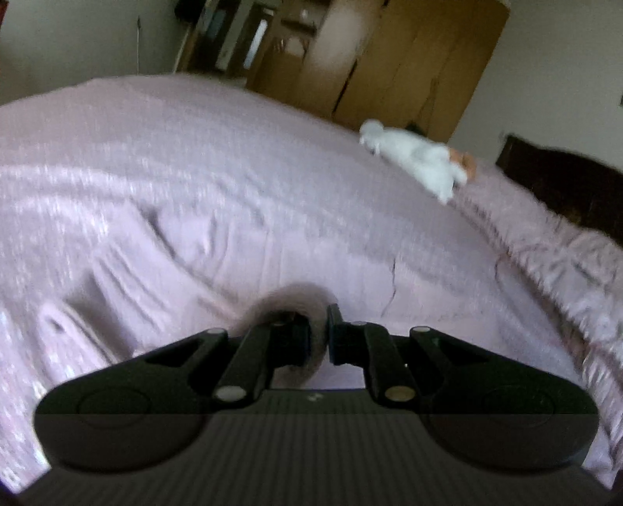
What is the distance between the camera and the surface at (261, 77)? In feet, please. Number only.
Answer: 8.8
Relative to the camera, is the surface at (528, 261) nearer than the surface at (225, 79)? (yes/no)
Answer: Yes
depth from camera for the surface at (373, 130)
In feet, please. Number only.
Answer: 4.8
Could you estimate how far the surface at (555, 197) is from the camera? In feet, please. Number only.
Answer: 4.2
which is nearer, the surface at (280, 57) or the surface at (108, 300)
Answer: surface at (108, 300)
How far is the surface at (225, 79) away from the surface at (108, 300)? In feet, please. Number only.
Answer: 11.3
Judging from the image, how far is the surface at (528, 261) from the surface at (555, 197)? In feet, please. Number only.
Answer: 3.6
